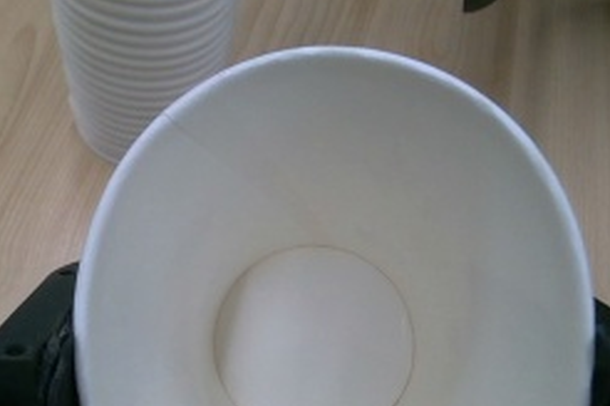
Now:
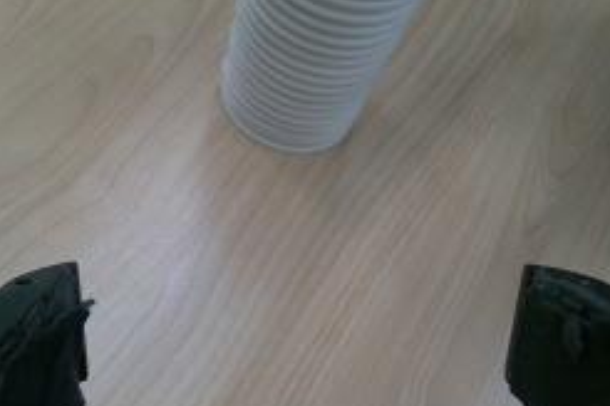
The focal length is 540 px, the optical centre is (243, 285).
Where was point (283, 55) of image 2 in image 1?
[117, 79]
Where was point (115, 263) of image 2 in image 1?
hidden
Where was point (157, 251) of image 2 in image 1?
hidden
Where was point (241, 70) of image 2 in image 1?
[85, 102]
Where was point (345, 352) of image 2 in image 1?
hidden
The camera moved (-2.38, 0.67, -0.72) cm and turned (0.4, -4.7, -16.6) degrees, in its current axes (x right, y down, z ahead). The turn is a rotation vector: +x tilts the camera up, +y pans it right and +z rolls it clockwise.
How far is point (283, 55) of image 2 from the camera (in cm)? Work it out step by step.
In image 1: (117, 79)
Lens distortion: small
Without the rotation = (117, 79) rotated by (-0.4, 4.7, 16.6) degrees = (225, 65)
Parallax in x = 225 − 283 = -58 px
Pixels from centre = 225 − 243 = -18 px
Depth = (focal length × move right − pixels from centre × move ahead) ÷ parallax = (540 × (-2.38) − (-18) × (-0.72)) ÷ (-58) = (-1285.2 − 12.96) ÷ (-58) = -1298.16 ÷ (-58) = 22.4 cm
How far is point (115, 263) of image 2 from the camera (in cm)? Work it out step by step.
In image 1: hidden, so can't triangulate
Estimated depth ≈ 23.2 cm
